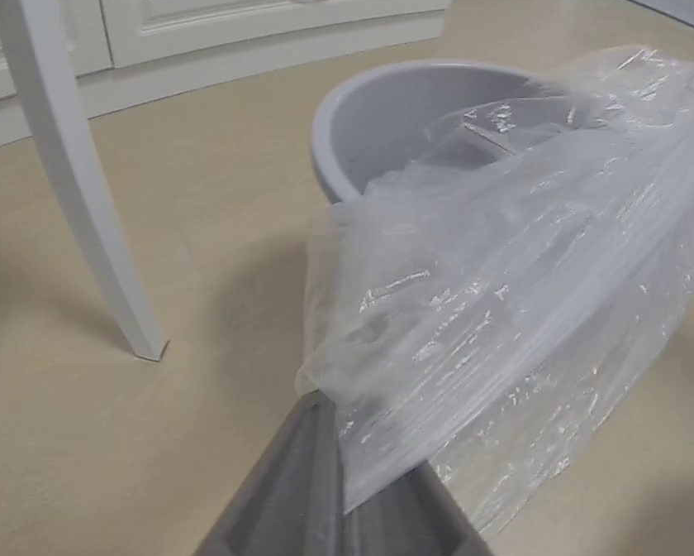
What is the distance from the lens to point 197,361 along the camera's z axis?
1.270 ft

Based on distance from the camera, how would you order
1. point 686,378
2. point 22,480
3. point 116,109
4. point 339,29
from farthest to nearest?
point 339,29 > point 116,109 > point 686,378 > point 22,480

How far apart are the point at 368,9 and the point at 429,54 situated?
0.187 metres

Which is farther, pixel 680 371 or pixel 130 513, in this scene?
pixel 680 371

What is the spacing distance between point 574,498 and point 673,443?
124 mm

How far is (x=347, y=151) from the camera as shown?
26.8cm

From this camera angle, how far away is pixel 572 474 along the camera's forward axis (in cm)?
33.6

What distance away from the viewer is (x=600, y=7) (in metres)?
1.458

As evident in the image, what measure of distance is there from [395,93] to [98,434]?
0.366 meters

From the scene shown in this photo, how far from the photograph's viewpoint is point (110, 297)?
0.310m

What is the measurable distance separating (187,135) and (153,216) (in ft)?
0.622

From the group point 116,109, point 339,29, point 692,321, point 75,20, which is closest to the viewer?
point 692,321

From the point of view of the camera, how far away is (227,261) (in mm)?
466

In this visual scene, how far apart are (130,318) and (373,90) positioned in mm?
260

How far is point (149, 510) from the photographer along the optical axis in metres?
0.301

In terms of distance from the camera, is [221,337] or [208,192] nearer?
[221,337]

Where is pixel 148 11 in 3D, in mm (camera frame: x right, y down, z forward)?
(-325, -413, 557)

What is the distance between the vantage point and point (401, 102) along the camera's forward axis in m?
0.295

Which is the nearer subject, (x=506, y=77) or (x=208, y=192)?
(x=506, y=77)

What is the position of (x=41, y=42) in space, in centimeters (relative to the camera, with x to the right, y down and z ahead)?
(-15.3, -10.8, 16.1)

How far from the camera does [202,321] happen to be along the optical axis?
1.360 ft

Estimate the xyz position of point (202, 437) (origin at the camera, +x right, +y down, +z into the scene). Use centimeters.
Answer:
(-11.6, 13.4, 34.3)

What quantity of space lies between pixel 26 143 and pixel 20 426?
0.506 m
